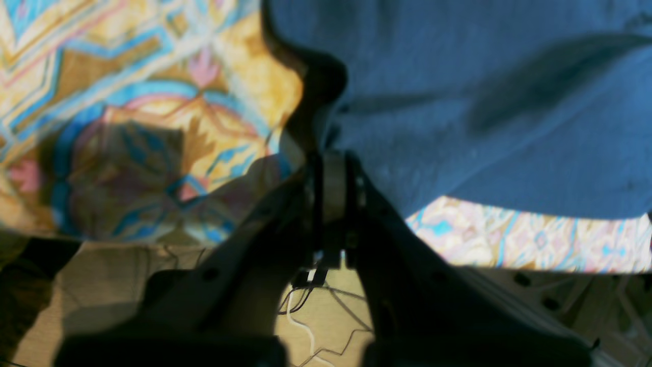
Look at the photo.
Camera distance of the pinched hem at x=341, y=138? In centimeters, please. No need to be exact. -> 12 cm.
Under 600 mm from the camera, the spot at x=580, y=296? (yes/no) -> No.
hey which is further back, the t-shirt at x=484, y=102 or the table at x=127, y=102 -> The t-shirt.
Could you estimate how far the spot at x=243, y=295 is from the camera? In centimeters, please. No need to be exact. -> 7 cm.
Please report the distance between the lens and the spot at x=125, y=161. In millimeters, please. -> 105 mm.
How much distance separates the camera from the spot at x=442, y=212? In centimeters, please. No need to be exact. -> 17 cm.
